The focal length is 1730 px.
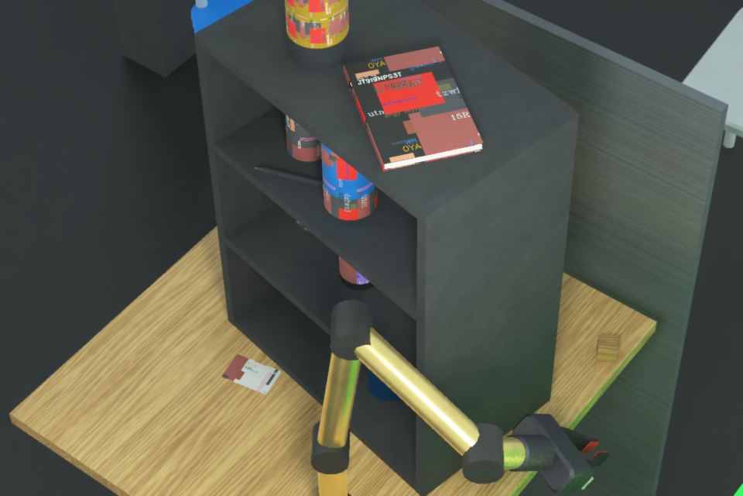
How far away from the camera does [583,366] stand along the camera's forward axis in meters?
2.900

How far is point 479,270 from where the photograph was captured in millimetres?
2434

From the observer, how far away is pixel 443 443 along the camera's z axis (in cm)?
266.9

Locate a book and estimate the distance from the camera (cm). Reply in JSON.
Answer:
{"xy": [412, 108], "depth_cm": 237.1}

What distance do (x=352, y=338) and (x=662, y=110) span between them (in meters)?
0.749

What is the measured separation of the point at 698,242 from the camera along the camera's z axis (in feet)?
9.580

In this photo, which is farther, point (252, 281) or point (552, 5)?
point (552, 5)

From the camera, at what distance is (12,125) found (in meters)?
4.625

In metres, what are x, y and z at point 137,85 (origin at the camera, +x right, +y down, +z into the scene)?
(-0.638, -0.442, 4.723)

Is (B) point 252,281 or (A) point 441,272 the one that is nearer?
(A) point 441,272

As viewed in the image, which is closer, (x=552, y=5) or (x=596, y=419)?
(x=596, y=419)

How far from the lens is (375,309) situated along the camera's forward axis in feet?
8.841

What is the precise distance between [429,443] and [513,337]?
20.5 centimetres

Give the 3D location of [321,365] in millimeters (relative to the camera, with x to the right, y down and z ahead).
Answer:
(-83, 195, 2888)

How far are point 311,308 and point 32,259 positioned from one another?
5.808 feet

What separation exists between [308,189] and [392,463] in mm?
480

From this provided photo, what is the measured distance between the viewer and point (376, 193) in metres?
2.529

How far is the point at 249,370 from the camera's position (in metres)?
2.904
